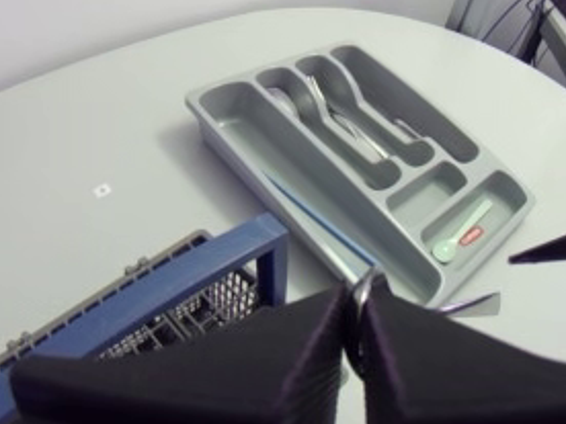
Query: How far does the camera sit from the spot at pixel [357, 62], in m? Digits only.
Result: 0.650
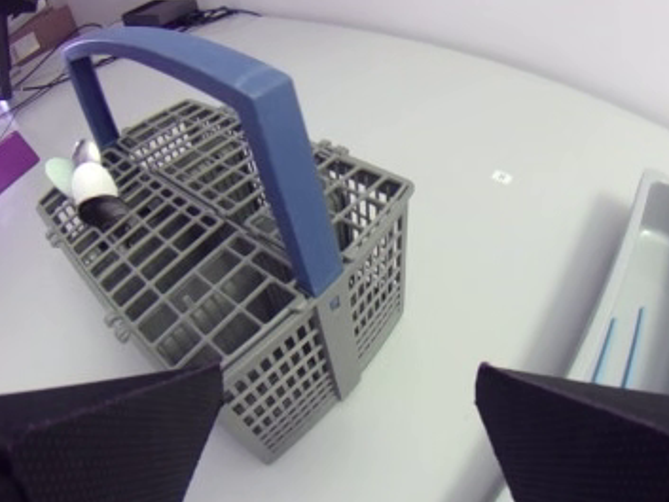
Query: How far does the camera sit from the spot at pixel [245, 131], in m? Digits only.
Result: 0.129
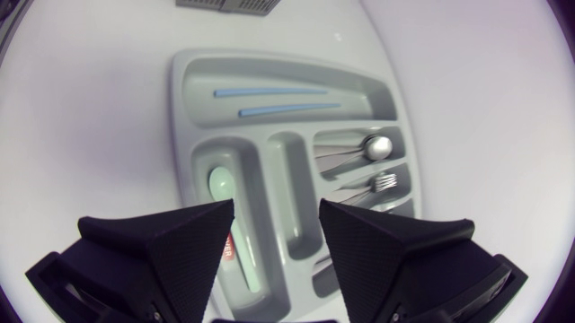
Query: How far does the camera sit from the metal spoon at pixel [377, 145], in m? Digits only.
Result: 0.319
